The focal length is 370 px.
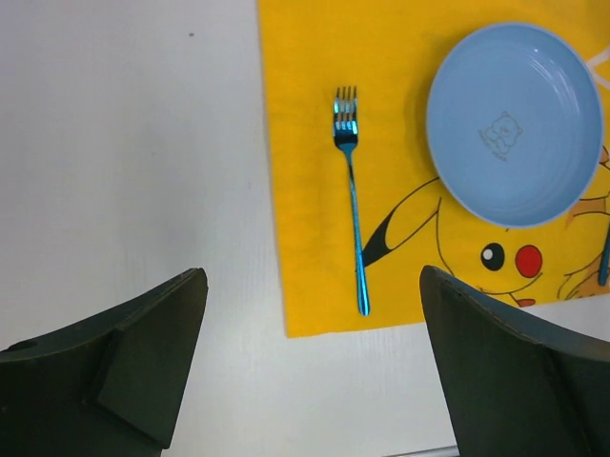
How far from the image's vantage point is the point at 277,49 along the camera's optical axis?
0.338m

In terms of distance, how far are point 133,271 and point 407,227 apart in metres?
0.256

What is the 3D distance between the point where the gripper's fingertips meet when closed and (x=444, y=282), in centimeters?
5.1

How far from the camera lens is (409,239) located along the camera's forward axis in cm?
36.8

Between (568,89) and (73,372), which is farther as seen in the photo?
(568,89)

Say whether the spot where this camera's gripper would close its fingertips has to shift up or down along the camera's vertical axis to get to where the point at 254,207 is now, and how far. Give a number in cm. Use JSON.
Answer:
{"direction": "up", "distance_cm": 3.9}

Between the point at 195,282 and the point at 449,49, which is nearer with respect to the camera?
the point at 195,282

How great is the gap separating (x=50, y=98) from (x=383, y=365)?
38.2cm

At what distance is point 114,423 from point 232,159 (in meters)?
0.274

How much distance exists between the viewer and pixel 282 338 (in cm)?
34.8

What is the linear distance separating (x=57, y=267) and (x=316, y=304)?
0.226 meters

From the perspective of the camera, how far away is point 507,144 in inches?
15.16

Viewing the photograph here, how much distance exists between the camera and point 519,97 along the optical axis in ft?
1.264

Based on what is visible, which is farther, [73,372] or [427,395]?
[427,395]

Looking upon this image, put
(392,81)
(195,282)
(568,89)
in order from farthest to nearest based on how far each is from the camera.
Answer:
(568,89), (392,81), (195,282)

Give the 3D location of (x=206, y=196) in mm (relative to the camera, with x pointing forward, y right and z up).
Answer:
(331, -92, 29)

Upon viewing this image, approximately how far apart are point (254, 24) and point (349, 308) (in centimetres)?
27.8

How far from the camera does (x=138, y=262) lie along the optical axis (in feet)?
1.053

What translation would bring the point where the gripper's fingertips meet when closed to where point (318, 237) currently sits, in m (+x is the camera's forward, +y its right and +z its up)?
(0.201, 0.007, 0.011)

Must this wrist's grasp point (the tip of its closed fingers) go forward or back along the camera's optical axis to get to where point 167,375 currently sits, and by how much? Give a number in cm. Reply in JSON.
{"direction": "back", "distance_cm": 3.8}

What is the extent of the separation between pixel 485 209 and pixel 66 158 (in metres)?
0.388

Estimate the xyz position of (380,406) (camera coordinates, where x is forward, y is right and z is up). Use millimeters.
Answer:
(370, 71, -177)

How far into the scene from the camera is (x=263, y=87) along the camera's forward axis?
33.8cm

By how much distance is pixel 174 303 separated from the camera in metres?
0.117

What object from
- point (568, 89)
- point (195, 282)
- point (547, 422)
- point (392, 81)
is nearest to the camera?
point (547, 422)

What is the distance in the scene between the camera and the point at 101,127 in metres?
0.312

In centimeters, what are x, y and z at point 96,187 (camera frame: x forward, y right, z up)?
(31.3, -18.1, 3.6)
